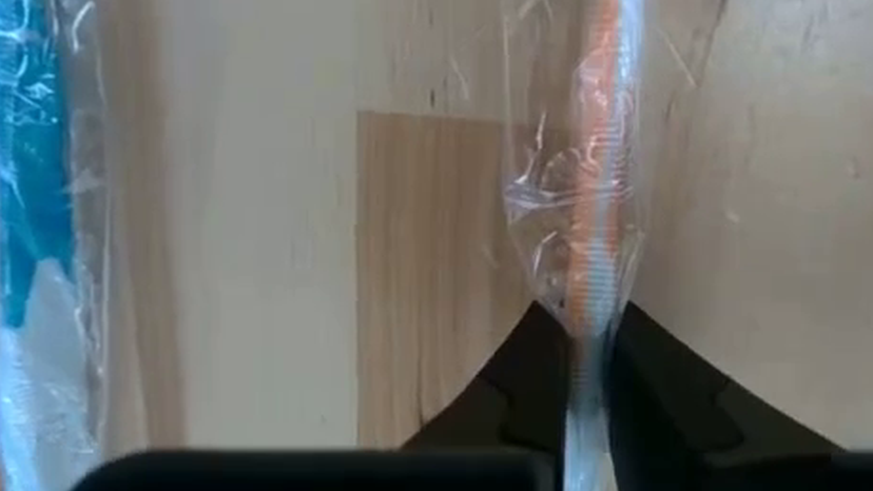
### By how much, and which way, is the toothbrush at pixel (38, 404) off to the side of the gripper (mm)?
left: 90 mm

